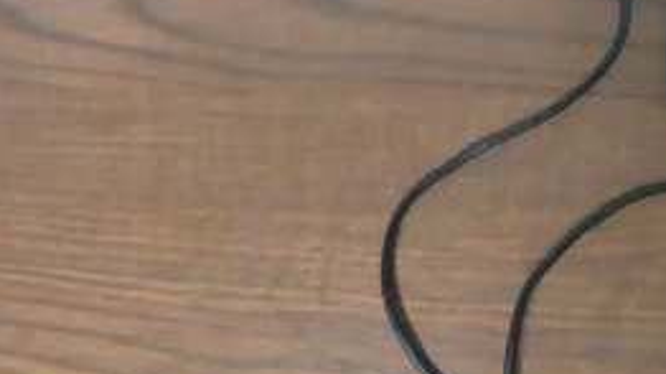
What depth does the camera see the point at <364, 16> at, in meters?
0.436 m
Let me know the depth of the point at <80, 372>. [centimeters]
41.9 cm
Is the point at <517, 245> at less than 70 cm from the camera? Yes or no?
yes
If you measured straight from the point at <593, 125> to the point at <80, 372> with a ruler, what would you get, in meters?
0.281 m
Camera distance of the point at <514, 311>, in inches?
14.8 in
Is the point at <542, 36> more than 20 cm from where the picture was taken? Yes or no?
yes
